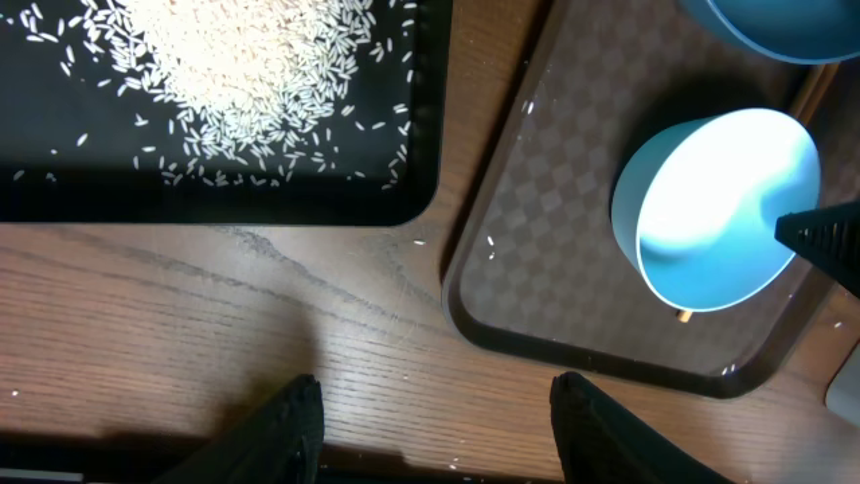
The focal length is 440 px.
how far left right up down to get on the black tray at (58, 108)
[cm] Answer in a sentence.
Answer:
To point right at the black tray at (58, 108), I need to shift 17.6 cm left and 4.0 cm up.
Estimate the camera's range to the light-blue bowl at (723, 174). [cm] Answer in a sentence.
Answer:
The camera is separated from the light-blue bowl at (723, 174) by 27.6 cm.
Left or right: which way must the jaws travel to line up with the light-blue bowl at (723, 174)? Answer in a sentence.
Answer:
From the hand's current position, the light-blue bowl at (723, 174) is to the right.
The black tray at (58, 108): how far in front of the fingers, along the direction the hand points? [cm] Answer in a sentence.
Answer:
The gripper's remaining advance to be level with the black tray at (58, 108) is 13.9 cm.
